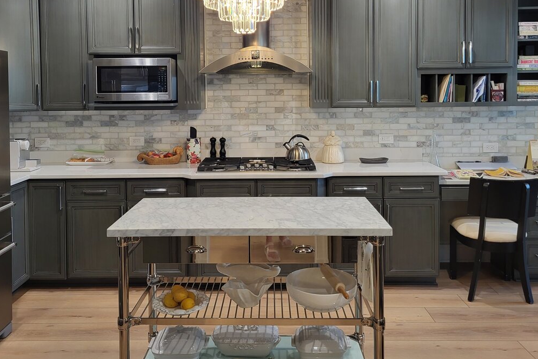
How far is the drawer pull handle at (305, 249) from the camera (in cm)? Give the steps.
Edges: (292, 250), (315, 250)
Real size ≈ 10.0 cm
Apparent size = 315 − 292 = 23 px
Focal length ≈ 490 px
Distance = focal length × real size ÷ apparent size = 490 × 10.0 ÷ 23 = 213.0 cm
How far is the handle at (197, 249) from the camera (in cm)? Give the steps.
Edges: (186, 250), (206, 248)
Real size ≈ 9.7 cm
Apparent size = √((206 − 186)² + (250 − 248)²) = 20 px
Distance = focal length × real size ÷ apparent size = 490 × 9.7 ÷ 20 = 237.7 cm
